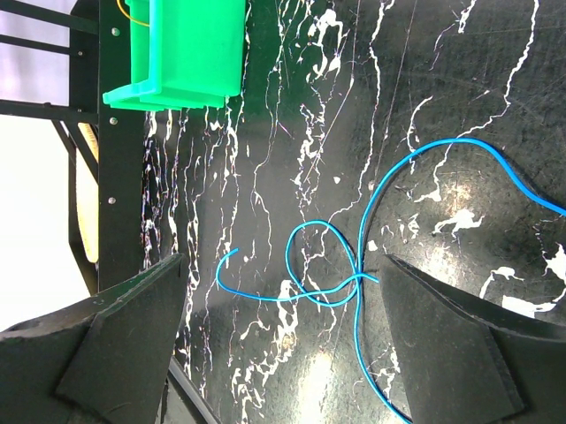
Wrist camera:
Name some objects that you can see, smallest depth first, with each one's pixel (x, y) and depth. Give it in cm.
1. green plastic bin: [189, 55], 25.5 cm
2. black metal rack: [97, 51], 59.7 cm

